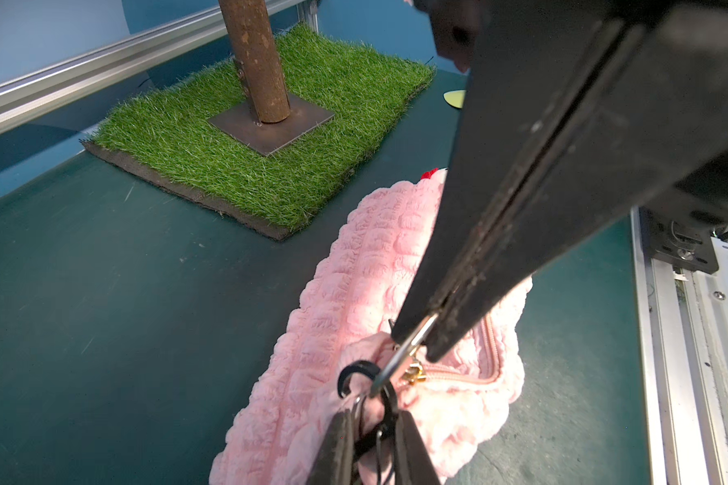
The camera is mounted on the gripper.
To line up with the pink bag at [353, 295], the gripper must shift left.
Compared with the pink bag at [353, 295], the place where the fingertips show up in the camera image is lower.
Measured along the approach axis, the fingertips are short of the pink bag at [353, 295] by 8.0 cm.
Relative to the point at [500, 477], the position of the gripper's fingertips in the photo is higher.
